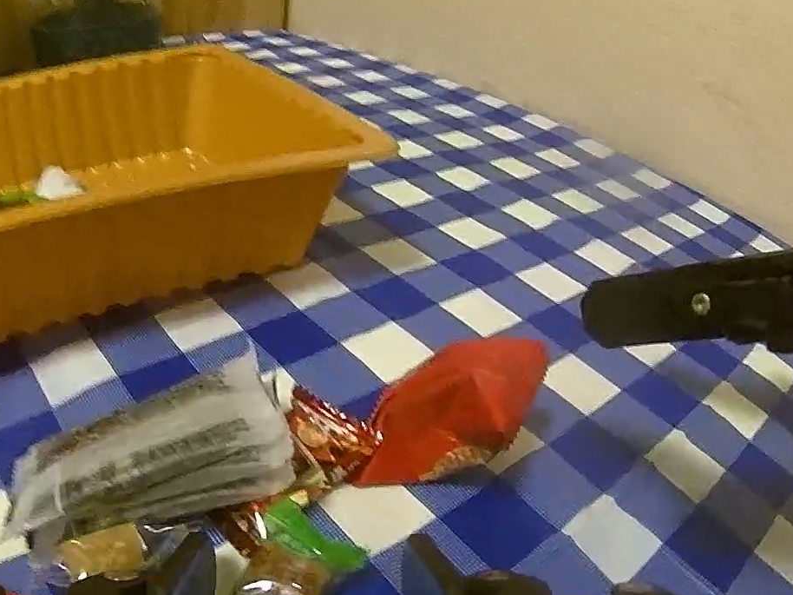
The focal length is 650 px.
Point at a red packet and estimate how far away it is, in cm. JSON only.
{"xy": [441, 421], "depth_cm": 18.8}
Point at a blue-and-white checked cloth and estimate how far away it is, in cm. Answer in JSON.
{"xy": [783, 492], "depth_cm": 20.2}
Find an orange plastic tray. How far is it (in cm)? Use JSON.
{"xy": [233, 142], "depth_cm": 36.0}
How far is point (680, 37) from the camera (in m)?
0.388
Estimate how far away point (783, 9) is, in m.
0.309
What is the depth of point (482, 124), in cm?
49.0
